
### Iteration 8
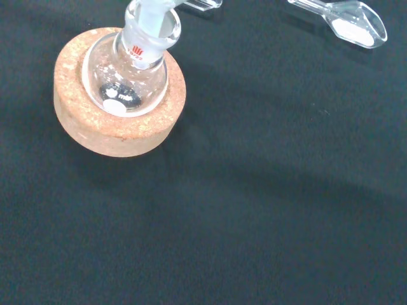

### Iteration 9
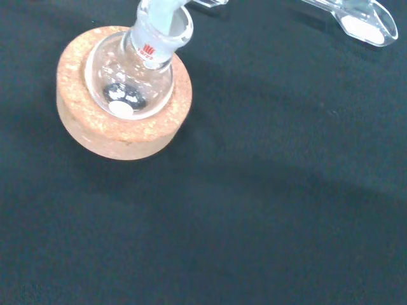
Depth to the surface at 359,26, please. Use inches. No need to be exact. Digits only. 14
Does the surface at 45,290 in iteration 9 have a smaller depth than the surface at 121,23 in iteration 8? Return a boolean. true
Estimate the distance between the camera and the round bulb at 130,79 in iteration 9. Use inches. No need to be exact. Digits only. 8
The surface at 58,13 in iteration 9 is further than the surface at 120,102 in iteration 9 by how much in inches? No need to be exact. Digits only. 2
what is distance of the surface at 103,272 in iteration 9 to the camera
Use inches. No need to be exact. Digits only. 8
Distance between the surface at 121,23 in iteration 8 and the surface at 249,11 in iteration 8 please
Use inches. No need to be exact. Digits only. 5
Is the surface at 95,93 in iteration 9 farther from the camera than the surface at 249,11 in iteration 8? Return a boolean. false
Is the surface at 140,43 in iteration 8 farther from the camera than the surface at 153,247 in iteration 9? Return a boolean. false
